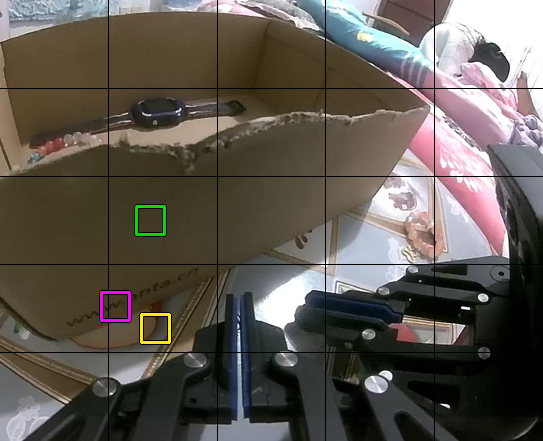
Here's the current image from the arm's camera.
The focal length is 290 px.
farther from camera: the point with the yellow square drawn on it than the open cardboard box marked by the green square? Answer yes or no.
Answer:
Yes.
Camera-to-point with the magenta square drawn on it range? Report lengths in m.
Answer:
0.120 metres.
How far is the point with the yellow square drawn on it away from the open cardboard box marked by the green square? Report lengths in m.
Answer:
0.078 metres.
